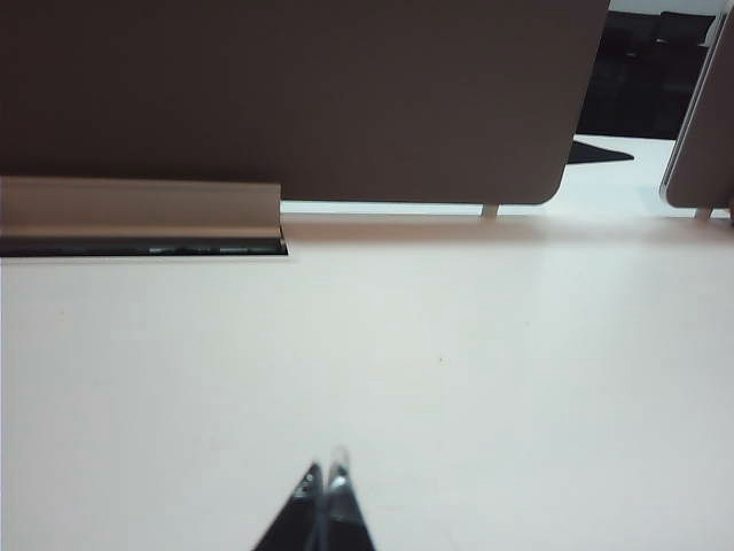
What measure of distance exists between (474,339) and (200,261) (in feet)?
0.971

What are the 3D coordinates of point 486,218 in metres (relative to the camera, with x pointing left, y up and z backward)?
(-0.164, 0.087, -0.777)

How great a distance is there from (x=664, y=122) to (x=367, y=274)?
2.670 meters

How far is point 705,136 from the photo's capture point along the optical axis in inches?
32.11

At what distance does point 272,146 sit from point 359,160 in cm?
11.4

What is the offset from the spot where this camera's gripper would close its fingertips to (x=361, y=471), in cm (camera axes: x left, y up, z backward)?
(0.0, -7.9, -22.0)

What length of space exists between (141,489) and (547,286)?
0.448m

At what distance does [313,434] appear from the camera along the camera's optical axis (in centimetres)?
33.9

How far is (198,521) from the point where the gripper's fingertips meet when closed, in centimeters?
21.7

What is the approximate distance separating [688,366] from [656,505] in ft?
0.633

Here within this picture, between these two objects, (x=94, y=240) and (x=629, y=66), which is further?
(x=629, y=66)

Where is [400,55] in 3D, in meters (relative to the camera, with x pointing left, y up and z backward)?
(-0.029, 0.270, -0.637)

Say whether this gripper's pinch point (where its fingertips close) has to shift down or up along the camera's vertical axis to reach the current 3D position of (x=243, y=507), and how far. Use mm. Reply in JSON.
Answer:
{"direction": "down", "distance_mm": 87}

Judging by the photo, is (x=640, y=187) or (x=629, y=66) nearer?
(x=640, y=187)

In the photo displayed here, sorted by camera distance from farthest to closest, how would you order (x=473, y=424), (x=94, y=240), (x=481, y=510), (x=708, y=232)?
(x=708, y=232)
(x=94, y=240)
(x=473, y=424)
(x=481, y=510)

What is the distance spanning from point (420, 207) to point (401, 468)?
1.735ft

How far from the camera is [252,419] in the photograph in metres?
0.346

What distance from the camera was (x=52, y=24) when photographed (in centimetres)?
53.2

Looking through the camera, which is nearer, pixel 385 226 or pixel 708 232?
pixel 385 226

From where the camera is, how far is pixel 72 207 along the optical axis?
0.593m

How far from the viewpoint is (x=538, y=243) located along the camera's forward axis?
0.702 meters

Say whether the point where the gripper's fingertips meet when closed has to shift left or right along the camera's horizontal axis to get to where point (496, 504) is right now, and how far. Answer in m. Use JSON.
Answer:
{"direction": "right", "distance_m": 0.078}

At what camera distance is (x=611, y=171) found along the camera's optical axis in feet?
3.811

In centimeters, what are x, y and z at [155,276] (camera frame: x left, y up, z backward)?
(21.7, 0.1, -51.2)

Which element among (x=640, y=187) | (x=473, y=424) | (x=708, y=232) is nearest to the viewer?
(x=473, y=424)

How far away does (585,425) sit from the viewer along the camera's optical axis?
1.231ft

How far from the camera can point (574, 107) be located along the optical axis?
0.732 metres
